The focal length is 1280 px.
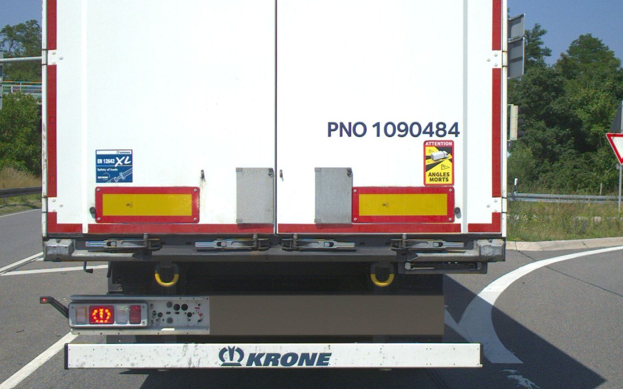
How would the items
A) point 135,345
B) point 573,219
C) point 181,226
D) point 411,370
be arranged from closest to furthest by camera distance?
point 181,226, point 411,370, point 135,345, point 573,219

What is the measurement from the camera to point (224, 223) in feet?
24.2

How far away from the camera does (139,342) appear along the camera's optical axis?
9.47 meters

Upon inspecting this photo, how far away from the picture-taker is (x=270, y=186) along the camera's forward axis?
720 centimetres

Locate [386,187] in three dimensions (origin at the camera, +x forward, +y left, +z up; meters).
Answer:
(7.30, -0.43, 0.04)

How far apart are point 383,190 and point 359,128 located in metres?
0.39

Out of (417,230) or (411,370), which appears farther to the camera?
(411,370)

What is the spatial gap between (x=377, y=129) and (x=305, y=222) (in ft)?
2.22

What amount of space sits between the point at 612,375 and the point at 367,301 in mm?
1980

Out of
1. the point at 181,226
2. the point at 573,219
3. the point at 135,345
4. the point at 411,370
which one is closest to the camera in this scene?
the point at 181,226

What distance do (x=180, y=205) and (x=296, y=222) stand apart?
745 mm

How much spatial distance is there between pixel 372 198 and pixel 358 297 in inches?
103

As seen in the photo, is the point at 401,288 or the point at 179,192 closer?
the point at 179,192

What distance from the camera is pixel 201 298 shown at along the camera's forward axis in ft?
31.2

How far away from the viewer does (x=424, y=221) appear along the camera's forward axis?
7.00m

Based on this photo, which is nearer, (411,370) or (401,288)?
(411,370)

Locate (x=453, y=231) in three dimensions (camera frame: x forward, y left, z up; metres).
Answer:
(7.02, -0.78, -0.20)

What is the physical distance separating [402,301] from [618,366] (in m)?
2.04

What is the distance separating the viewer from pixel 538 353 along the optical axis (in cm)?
1097

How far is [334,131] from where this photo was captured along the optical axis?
7.03 meters

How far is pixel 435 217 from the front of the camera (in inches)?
275

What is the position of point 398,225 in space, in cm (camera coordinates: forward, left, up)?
(704, -48, -17)

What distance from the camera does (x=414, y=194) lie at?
278 inches
